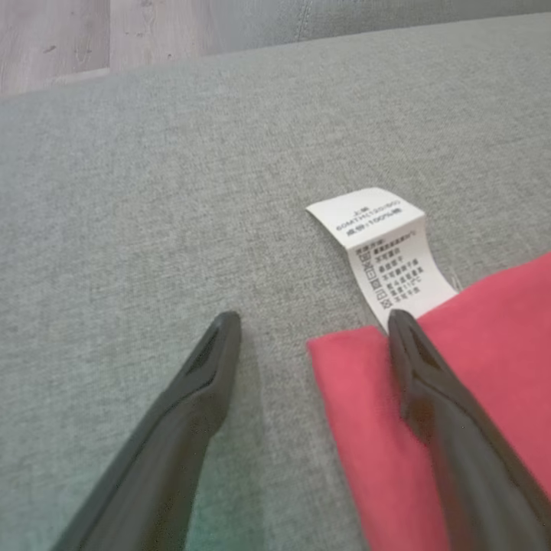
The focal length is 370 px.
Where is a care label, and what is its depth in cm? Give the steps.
Location: (385, 252)
Edges: (351, 270), (426, 222)
Size in the image = sqrt((426 - 351)^2 + (270 - 222)^2) = 89 px
Real size: about 2.9 cm
Depth = focal length * real size / size in the image = 370 * 2.9 / 89 = 12.1 cm
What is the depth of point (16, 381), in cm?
10.4
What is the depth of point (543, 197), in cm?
13.5
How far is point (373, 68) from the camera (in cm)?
18.9
